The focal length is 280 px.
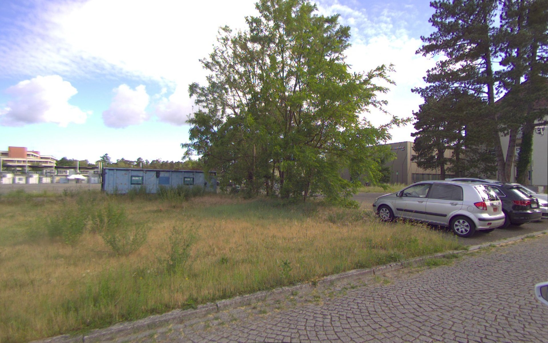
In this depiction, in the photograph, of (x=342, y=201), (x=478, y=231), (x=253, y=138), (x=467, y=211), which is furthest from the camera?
(x=342, y=201)

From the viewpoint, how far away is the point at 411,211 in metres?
9.01

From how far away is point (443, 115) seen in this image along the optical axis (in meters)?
22.7

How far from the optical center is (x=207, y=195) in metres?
14.6

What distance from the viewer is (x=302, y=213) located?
994 centimetres

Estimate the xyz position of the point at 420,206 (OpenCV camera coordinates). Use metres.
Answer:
(4.50, 0.98, 8.76)

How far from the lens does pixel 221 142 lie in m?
11.9

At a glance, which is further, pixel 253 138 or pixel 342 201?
pixel 342 201

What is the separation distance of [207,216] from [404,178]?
204 ft

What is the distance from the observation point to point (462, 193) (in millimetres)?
7857

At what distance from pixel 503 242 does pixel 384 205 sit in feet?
11.2

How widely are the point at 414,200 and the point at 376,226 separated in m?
2.36

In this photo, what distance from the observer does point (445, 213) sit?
812 cm

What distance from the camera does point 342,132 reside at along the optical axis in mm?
9948

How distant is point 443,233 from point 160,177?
15043 mm

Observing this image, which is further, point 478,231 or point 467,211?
point 478,231

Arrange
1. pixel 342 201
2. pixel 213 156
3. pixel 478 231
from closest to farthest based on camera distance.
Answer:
pixel 478 231, pixel 342 201, pixel 213 156

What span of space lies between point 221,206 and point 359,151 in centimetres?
563

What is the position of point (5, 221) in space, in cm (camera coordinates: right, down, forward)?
(-847, 144, 880)

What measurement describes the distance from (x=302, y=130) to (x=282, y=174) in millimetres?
3934

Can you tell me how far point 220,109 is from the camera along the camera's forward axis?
50.4 ft

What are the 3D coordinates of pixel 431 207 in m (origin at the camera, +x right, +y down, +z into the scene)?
(4.66, 0.99, 8.42)

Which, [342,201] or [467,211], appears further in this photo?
[342,201]
